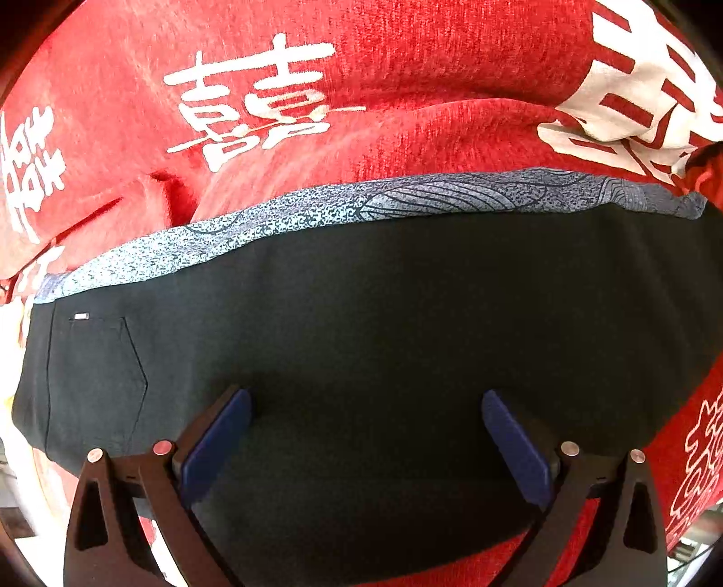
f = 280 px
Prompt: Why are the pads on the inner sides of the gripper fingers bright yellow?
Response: They aren't yellow; they're dark blue.

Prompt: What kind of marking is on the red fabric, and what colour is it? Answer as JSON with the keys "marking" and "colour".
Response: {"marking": "Chinese characters", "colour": "white"}

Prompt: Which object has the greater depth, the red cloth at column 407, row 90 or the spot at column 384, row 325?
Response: the red cloth

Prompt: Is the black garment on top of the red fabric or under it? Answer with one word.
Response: On

